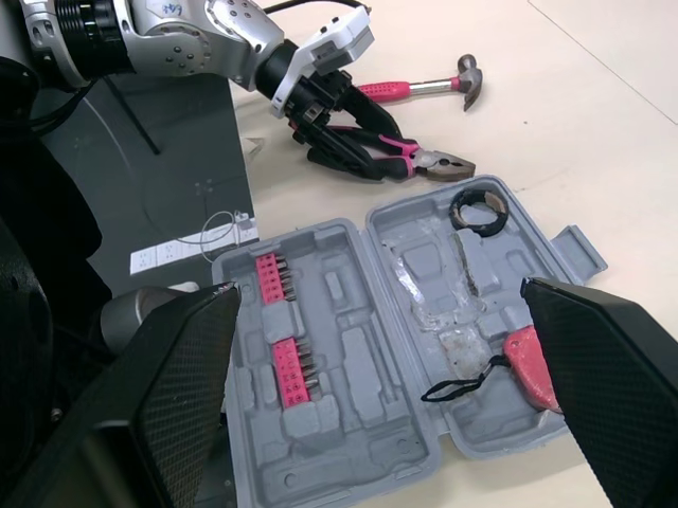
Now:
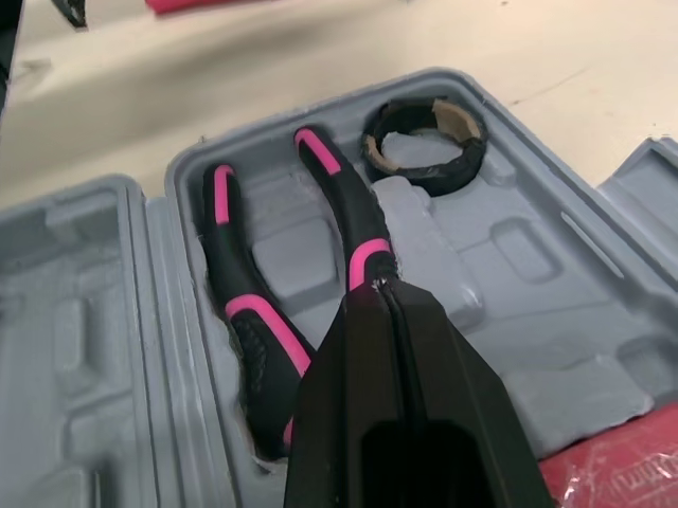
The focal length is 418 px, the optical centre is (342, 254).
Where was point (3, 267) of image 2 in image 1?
[288, 255]
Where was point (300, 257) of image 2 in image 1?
[424, 260]
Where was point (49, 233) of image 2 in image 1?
[314, 242]
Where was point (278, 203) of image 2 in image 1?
[412, 235]
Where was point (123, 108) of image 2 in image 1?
[317, 173]
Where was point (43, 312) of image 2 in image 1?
[315, 276]
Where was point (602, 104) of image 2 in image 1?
[566, 196]
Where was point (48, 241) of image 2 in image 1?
[307, 245]
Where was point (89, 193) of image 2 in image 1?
[329, 225]
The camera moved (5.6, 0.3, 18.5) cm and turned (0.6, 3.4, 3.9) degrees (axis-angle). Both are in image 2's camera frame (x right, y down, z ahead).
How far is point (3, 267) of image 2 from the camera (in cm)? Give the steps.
Match in image 1: (288, 255)
Lens distortion: small
Corrected for the turn = (288, 255) rotated by (-0.6, -3.4, -3.9) degrees = (263, 264)
Parallax in x = 263 − 3 = 260 px
Pixels from centre = 263 − 342 = -79 px
Depth = (focal length × move right − pixels from centre × move ahead) ÷ parallax = (418 × 5.6 − (-79) × 18.5) ÷ 260 = (2340.8 − (-1461.5)) ÷ 260 = 3802.3 ÷ 260 = 14.6 cm
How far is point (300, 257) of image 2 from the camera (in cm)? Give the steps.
Match in image 1: (424, 260)
Lens distortion: small
Corrected for the turn = (424, 260) rotated by (-0.6, -3.4, -3.9) degrees = (399, 260)
Parallax in x = 399 − 300 = 99 px
Pixels from centre = 399 − 342 = 57 px
Depth = (focal length × move right − pixels from centre × move ahead) ÷ parallax = (418 × 5.6 − 57 × 18.5) ÷ 99 = (2340.8 − 1054.5) ÷ 99 = 1286.3 ÷ 99 = 13.0 cm
